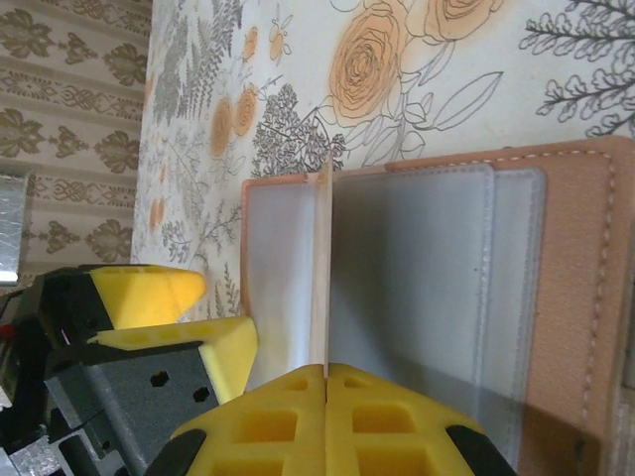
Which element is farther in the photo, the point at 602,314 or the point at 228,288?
the point at 228,288

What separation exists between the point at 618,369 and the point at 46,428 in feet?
0.53

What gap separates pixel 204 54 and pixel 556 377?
1.033 ft

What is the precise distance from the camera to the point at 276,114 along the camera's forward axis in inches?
7.33

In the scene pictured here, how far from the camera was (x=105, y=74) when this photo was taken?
1.963 ft

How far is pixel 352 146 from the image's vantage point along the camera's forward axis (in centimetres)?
13.4

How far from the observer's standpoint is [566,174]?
0.246ft

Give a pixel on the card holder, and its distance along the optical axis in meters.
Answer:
(571, 297), 0.073 meters

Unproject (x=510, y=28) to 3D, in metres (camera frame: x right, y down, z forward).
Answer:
(0.043, -0.048, 0.087)

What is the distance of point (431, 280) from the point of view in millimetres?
101

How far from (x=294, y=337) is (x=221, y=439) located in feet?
0.30

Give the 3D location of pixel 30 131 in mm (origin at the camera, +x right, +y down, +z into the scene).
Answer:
(-414, -152, 546)

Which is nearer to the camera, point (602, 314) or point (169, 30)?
point (602, 314)

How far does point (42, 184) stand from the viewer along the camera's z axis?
21.76 inches

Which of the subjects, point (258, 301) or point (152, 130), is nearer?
point (258, 301)

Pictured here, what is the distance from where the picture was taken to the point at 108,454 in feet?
0.43

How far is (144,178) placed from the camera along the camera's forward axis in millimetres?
494

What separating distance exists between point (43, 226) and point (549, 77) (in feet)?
2.14
